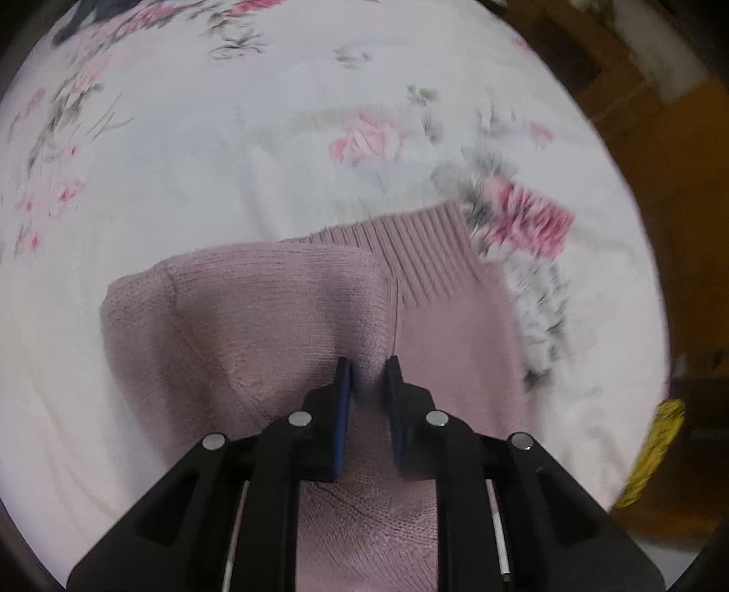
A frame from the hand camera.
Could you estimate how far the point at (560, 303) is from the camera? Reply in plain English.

Roughly 9.5 inches.

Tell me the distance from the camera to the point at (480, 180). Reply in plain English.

9.6 inches from the camera.

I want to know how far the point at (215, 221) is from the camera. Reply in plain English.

Depth: 7.7 inches.

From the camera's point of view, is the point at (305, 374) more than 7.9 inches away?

no

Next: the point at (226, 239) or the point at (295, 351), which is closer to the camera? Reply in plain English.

The point at (295, 351) is nearer.

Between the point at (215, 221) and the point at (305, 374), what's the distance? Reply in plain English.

Roughly 6.0 inches.

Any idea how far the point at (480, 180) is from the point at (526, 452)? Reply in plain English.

Looks like 10.0 inches.

